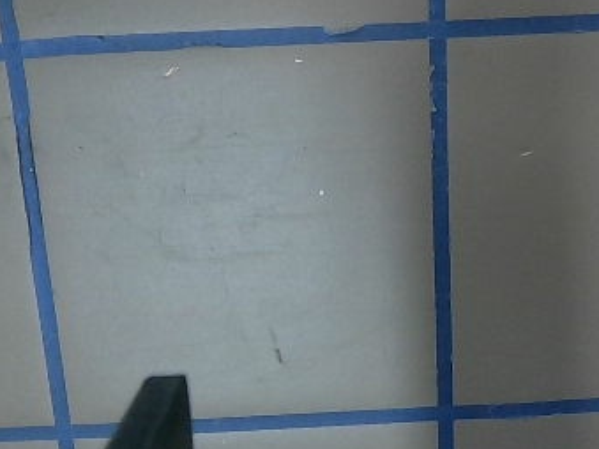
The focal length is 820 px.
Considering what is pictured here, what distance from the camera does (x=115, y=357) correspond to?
1.706ft

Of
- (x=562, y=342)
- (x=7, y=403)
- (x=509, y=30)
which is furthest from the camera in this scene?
(x=7, y=403)

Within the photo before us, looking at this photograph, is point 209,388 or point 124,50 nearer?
point 124,50

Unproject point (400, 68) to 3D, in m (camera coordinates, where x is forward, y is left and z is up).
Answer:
(0.465, -0.058, 0.090)

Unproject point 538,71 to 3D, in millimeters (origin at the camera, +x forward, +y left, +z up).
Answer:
(459, -137, 88)

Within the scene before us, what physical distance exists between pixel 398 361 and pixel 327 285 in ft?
0.216

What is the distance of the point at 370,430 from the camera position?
0.520m

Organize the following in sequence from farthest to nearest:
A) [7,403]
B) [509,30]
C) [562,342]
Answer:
1. [7,403]
2. [562,342]
3. [509,30]

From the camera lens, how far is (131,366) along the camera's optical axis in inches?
20.50

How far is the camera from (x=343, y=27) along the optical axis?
46.1 cm

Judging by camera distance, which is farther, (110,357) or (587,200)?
(110,357)

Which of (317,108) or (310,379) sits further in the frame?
(310,379)

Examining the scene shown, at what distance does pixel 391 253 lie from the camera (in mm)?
492

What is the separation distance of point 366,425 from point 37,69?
0.290m

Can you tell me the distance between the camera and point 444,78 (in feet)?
1.522

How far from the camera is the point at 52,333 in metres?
0.518

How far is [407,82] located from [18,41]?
0.728 feet

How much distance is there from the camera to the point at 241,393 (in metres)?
0.521

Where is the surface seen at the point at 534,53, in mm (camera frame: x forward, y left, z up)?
(457, -134, 98)

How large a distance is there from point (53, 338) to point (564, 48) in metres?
0.351

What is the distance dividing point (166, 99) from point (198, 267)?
4.02 inches

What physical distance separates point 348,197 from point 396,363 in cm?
10.9

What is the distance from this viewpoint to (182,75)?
474mm
